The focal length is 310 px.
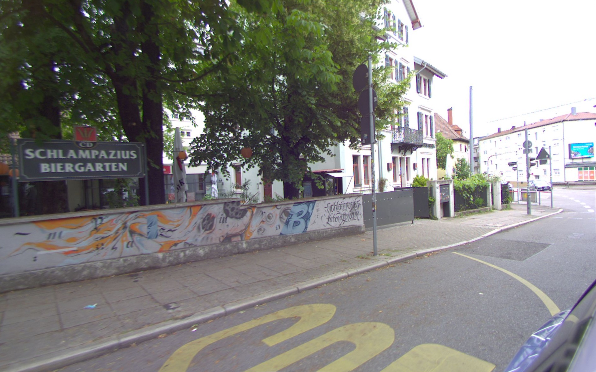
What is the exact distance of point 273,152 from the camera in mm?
9278

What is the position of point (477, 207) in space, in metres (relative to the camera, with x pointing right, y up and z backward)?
(9.43, -1.24, -15.82)

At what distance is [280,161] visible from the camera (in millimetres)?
8971

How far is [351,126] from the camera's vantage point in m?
8.99

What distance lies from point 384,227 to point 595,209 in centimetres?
1564

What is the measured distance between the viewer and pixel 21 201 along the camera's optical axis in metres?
4.80

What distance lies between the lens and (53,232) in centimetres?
472

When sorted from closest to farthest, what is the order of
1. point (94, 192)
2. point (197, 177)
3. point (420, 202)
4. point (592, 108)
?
1. point (420, 202)
2. point (94, 192)
3. point (197, 177)
4. point (592, 108)

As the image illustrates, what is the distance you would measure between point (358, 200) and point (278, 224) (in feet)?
10.2

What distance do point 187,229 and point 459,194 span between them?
12957 millimetres

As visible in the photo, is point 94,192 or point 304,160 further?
point 94,192

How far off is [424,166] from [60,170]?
25.1 meters

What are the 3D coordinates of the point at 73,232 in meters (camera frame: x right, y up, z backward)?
(-3.55, -0.78, -4.95)

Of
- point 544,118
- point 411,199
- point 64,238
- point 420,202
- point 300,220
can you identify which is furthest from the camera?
point 544,118

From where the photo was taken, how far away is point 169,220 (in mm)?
5896

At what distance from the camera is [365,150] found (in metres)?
17.9

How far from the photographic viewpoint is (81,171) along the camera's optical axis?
530 centimetres

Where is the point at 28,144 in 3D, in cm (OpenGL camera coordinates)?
(-418, 58, -486)

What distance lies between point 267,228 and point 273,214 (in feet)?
1.20

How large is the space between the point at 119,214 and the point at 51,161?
132 cm

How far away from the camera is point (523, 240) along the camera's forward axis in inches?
340

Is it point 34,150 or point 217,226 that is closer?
point 34,150

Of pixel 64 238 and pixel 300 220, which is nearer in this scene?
pixel 64 238
